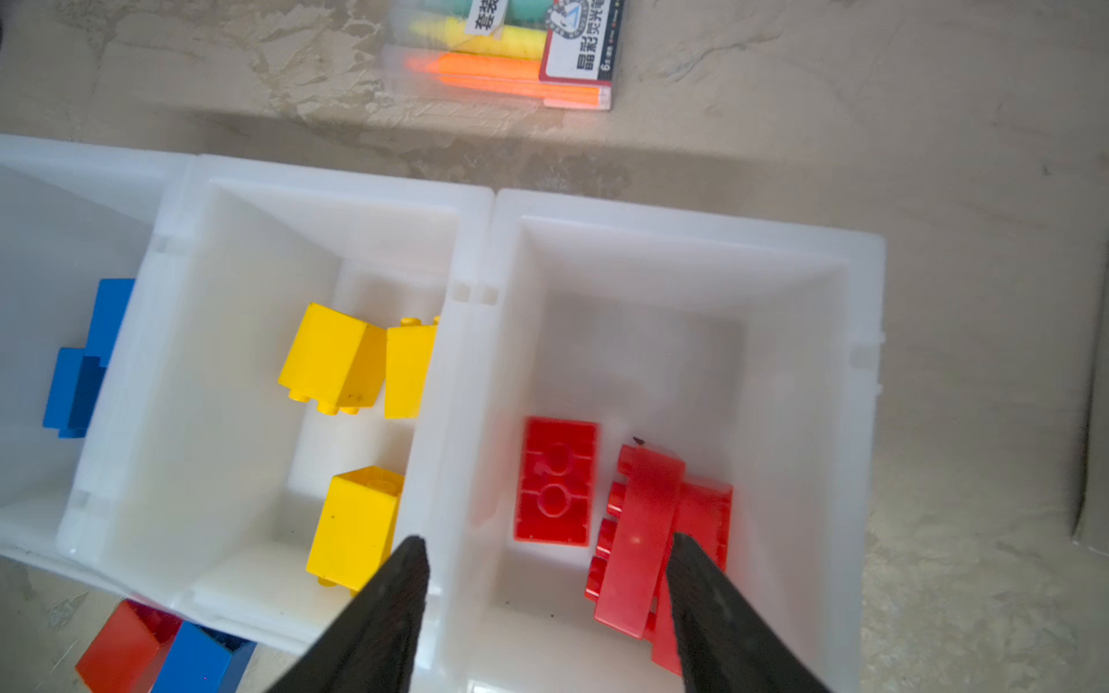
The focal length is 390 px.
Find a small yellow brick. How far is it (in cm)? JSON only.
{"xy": [332, 371], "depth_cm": 17.9}
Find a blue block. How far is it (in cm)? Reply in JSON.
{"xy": [113, 292], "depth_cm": 20.4}
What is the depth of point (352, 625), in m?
0.067
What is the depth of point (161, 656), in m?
0.196
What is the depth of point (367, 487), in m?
0.171
